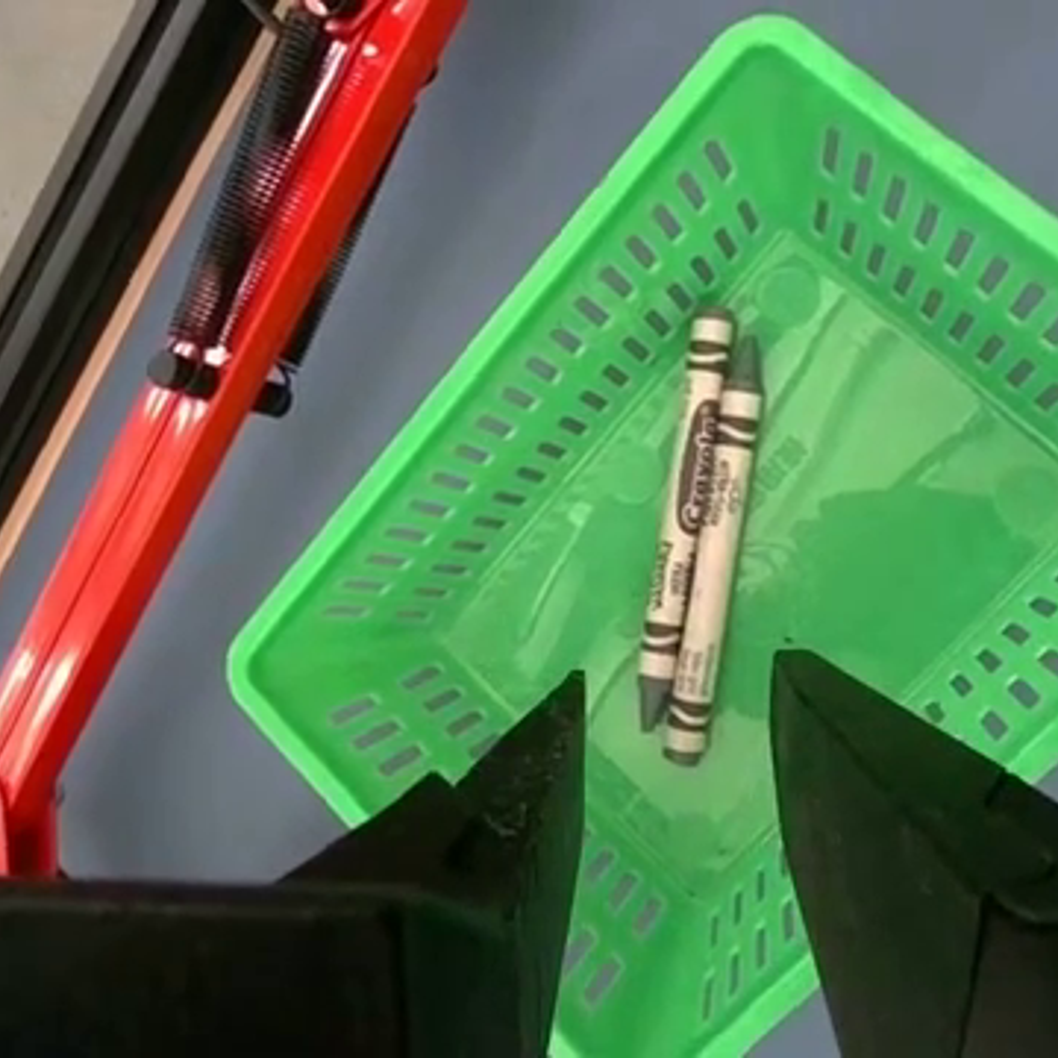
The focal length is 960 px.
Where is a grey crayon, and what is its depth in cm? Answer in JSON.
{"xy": [742, 401], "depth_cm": 19.9}
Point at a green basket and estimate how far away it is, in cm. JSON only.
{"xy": [1047, 468], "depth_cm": 18.9}
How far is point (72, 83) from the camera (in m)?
1.353
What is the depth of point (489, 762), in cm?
7.8
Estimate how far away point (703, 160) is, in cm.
16.8
